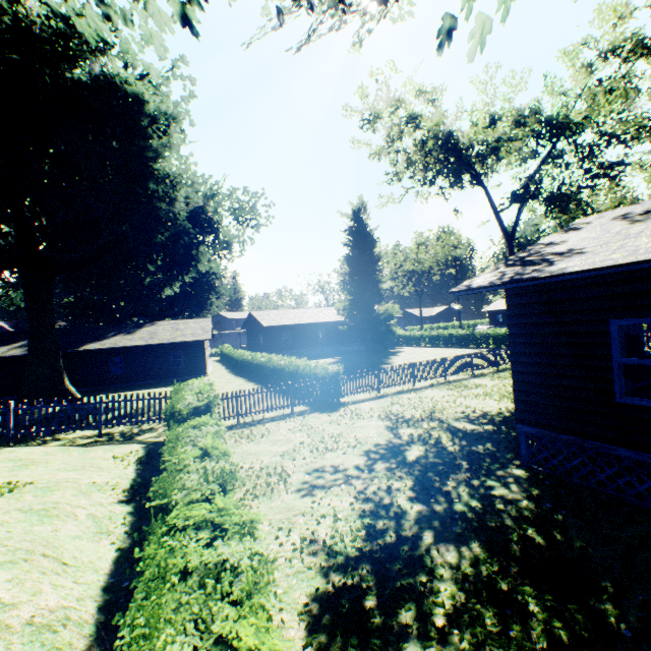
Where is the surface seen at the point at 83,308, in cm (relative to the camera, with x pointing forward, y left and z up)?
(4416, 3277, 228)

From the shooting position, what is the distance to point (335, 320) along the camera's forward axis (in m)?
43.9

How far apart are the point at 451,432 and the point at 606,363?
530cm

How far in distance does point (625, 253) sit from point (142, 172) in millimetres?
21933

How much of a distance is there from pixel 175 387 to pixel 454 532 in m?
10.4

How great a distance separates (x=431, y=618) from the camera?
4.19 m

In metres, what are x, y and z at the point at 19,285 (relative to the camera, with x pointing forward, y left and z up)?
(26.75, 25.12, 3.30)

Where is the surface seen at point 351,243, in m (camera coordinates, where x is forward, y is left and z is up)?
(43.41, -3.46, 10.92)

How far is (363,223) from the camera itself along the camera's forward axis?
4312 cm

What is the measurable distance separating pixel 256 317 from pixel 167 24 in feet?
124

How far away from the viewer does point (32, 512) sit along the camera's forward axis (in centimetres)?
580

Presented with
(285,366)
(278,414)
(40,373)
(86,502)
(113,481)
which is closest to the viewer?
(86,502)

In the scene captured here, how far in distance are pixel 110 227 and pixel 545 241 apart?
25099 mm

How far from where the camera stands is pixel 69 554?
17.1 feet

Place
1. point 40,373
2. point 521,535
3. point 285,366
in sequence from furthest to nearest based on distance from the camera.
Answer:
point 40,373 > point 285,366 > point 521,535

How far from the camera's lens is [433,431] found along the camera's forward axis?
1102 centimetres

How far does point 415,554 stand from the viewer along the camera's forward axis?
536 cm

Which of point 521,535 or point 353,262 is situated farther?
point 353,262

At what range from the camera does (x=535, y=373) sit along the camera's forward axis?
7605 mm

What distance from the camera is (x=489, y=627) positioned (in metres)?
4.02

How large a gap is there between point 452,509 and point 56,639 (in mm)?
6359

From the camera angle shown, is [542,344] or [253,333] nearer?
[542,344]

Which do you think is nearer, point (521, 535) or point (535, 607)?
point (535, 607)
